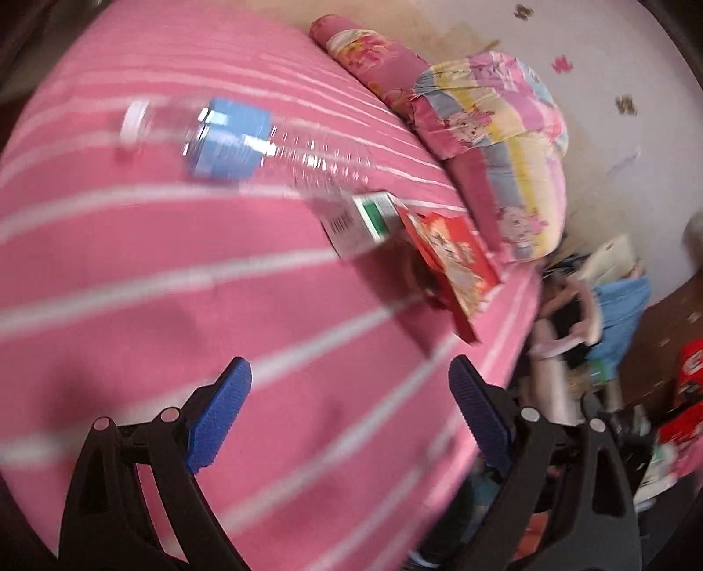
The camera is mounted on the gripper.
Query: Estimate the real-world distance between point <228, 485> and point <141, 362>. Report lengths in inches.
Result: roughly 2.9 in
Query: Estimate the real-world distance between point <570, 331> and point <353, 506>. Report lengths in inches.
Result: roughly 35.6 in
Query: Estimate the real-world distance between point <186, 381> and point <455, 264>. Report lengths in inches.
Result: roughly 11.5 in
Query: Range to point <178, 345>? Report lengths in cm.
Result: roughly 11.7 cm
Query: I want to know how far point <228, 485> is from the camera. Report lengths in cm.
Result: roughly 9.6 cm
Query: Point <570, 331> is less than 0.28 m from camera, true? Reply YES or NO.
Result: NO
